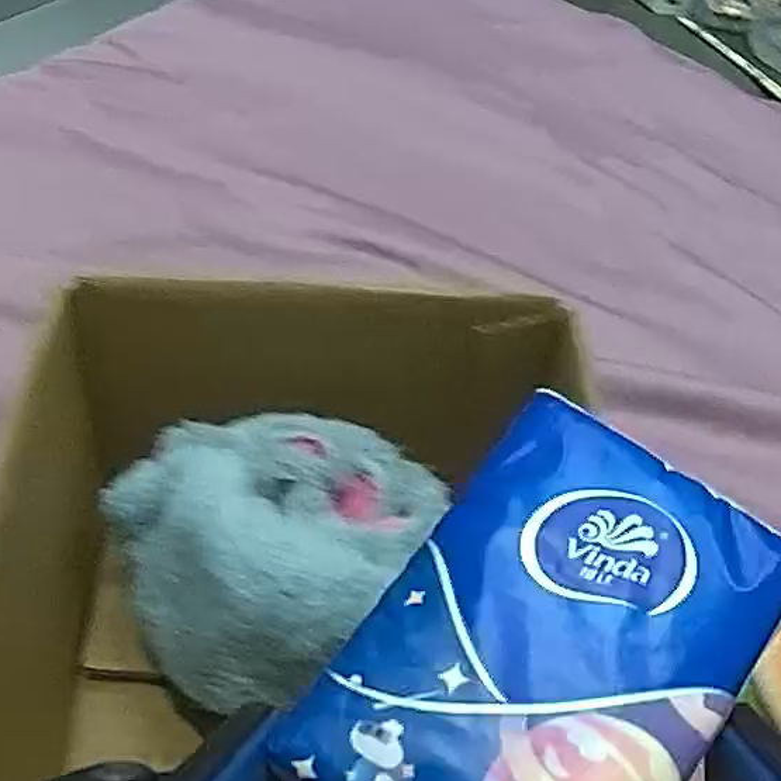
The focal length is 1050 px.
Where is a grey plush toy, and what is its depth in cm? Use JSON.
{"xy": [265, 531], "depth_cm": 26.3}
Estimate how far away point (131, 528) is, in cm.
28.2
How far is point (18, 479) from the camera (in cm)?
24.6
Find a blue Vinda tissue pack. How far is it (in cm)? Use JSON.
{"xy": [529, 695], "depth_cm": 13.5}
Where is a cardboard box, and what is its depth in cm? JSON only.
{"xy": [45, 683], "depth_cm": 26.4}
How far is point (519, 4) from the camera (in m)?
0.646
